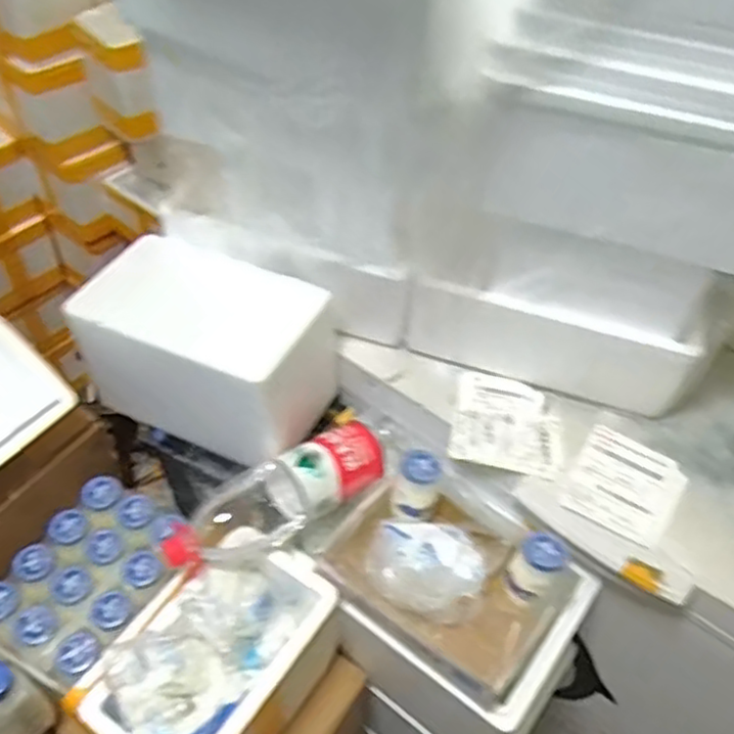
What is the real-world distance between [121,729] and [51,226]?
44.86 inches

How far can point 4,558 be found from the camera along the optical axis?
875mm

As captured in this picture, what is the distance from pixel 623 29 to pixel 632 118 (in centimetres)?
8.0

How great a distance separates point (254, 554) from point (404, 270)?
0.384 meters

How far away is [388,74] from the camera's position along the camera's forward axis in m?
0.634

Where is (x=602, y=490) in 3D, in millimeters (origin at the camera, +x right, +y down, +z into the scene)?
(267, 140, 816)

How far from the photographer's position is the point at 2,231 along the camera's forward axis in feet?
4.786

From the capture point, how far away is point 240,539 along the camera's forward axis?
0.827 meters

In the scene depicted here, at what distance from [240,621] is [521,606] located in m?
0.308

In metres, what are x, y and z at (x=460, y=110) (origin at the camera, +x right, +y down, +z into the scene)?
(0.087, -0.238, 0.668)

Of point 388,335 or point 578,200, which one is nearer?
point 578,200

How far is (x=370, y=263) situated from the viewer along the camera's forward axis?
0.881 meters

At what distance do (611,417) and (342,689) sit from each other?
47.3 cm

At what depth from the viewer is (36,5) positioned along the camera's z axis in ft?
3.829

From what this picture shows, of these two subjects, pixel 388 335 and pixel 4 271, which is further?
pixel 4 271

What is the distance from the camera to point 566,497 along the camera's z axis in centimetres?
82.4

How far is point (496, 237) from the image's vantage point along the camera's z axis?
31.38 inches

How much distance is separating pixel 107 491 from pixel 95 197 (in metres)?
0.710

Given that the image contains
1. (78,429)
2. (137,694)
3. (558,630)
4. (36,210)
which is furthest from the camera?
(36,210)

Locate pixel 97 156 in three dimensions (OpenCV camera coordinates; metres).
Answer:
(-0.508, -0.396, 1.359)

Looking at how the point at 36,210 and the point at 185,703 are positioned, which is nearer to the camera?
the point at 185,703

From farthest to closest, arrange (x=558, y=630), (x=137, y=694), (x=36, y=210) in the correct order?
(x=36, y=210) > (x=558, y=630) > (x=137, y=694)

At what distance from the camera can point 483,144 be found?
2.293 ft
